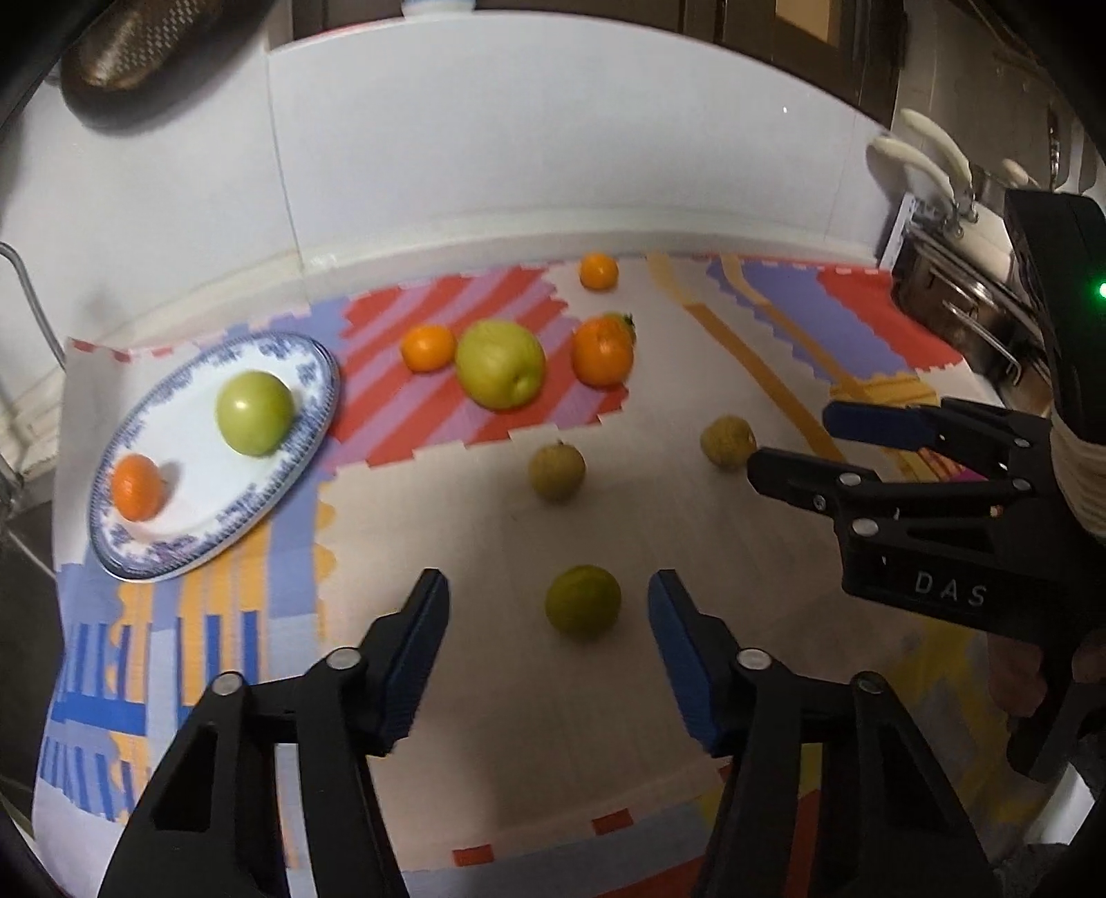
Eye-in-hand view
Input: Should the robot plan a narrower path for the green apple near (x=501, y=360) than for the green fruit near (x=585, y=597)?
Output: no
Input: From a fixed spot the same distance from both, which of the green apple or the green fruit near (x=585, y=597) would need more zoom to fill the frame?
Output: the green fruit
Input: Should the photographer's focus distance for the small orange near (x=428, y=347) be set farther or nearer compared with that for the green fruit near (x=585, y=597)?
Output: farther
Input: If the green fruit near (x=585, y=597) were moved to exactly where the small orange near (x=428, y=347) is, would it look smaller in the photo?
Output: yes
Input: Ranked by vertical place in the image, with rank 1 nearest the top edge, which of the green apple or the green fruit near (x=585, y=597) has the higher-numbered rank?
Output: the green fruit
